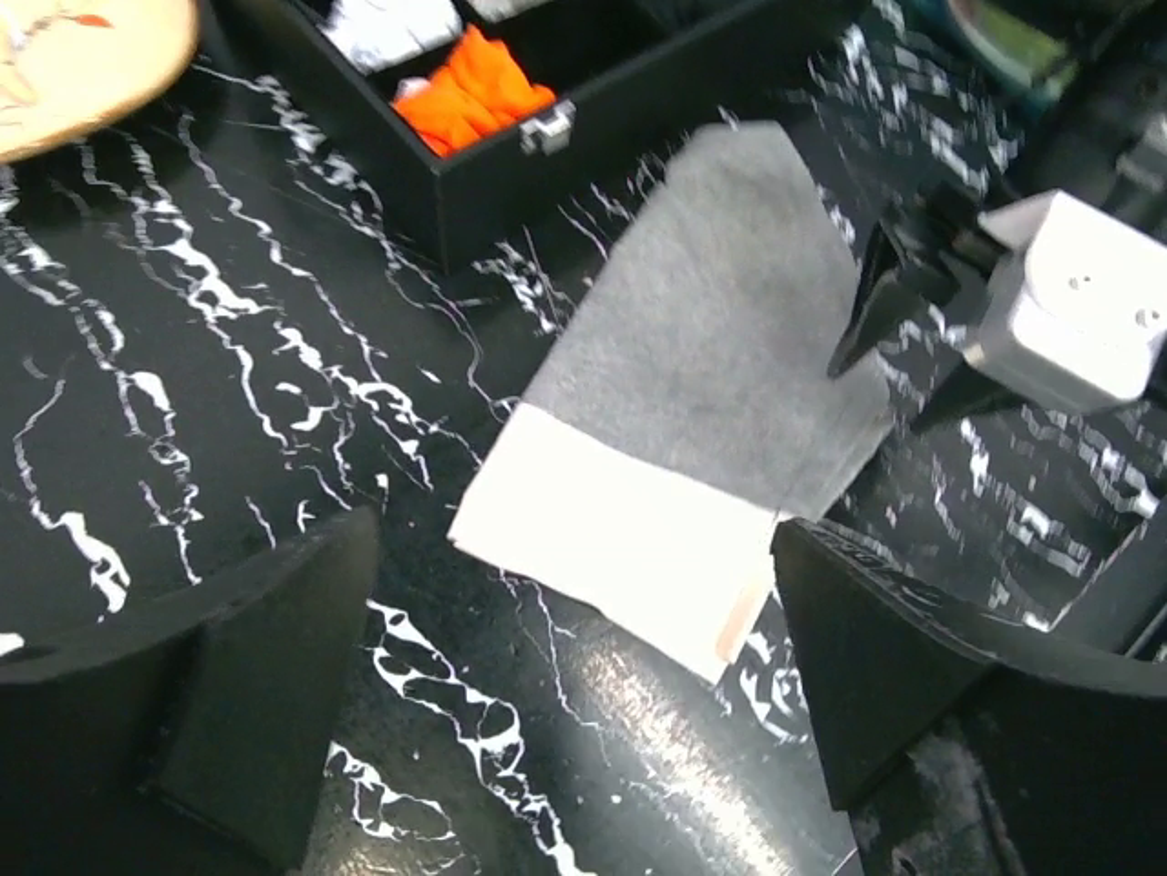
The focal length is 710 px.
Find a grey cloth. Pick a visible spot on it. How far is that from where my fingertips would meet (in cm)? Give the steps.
Where the fingertips would meet: pixel (577, 537), depth ≈ 14.9 cm
Grey cloth: pixel (686, 364), depth ≈ 38.0 cm
Forward = object depth − fingertip depth = 38.0 − 14.9 = 23.1 cm
Right of the fingertips ≈ 5.5 cm
Down from the fingertips ≈ -6.2 cm
Straight-line distance = √(forward² + right² + down²) = √(23.1² + 5.5² + (-6.2)²) = 24.5 cm
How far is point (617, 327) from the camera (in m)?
0.380
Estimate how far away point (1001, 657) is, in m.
0.078
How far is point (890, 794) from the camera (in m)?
0.092
